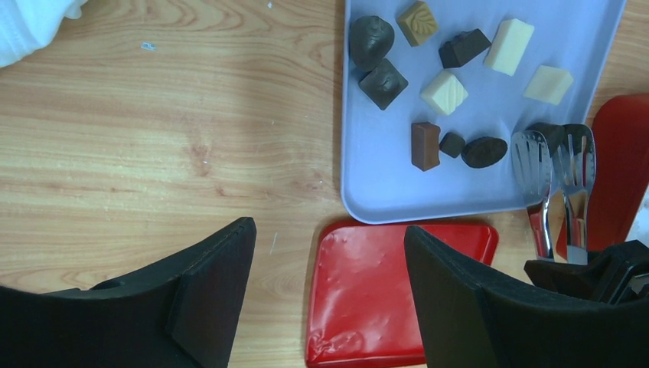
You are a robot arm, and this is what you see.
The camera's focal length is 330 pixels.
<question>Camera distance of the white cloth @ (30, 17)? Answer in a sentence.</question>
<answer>I'd say 0.159 metres.</answer>
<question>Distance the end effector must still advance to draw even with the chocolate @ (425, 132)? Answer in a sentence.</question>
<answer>That'd be 0.115 metres.</answer>
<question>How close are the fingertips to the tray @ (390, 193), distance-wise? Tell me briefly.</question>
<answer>Something like 0.155 metres.</answer>
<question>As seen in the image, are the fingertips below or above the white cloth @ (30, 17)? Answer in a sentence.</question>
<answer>The fingertips appear below the white cloth @ (30, 17) in the image.</answer>
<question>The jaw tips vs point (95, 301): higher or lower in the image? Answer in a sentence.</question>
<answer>The jaw tips are higher in the image.</answer>
